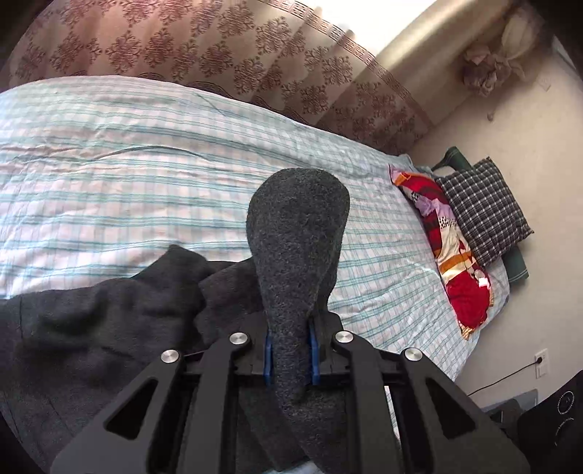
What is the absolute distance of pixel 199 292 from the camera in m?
0.214

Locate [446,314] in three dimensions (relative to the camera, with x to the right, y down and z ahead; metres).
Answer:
(0.460, 0.218, 0.510)

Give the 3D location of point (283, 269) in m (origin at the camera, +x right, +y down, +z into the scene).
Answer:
(-0.003, 0.013, 0.100)

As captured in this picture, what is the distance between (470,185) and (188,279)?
1.077 meters

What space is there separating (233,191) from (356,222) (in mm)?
286

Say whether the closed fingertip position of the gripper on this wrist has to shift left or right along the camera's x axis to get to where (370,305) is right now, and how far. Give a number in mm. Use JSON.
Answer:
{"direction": "right", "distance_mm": 150}

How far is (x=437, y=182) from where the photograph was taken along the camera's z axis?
0.846m

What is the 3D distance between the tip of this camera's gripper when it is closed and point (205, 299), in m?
0.114

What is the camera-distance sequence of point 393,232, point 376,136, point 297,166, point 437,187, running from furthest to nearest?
point 376,136 > point 437,187 > point 393,232 > point 297,166

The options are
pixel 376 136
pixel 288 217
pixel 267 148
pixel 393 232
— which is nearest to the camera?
pixel 288 217

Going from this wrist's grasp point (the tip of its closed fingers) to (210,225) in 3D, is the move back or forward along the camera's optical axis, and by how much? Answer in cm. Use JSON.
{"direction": "forward", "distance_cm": 15.9}

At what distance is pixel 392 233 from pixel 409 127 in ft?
3.074

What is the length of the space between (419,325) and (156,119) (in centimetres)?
69.1

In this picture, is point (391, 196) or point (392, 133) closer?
point (391, 196)

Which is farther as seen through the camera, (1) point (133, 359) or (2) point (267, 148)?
(2) point (267, 148)

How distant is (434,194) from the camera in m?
0.659

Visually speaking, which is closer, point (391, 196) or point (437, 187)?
point (391, 196)

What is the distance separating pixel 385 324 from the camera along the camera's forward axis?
0.384 metres

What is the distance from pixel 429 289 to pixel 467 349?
263 mm

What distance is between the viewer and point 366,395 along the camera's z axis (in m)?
0.049

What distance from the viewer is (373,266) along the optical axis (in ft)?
1.437

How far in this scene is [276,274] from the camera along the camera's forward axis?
10.0 cm

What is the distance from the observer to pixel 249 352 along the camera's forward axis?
75 mm

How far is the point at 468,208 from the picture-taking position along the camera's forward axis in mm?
724

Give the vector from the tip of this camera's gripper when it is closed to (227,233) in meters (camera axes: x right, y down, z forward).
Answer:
(-0.083, -0.042, 0.168)

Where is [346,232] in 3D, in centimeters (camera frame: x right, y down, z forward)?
(11.6, -1.3, 44.4)

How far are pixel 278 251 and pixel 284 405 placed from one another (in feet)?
0.227
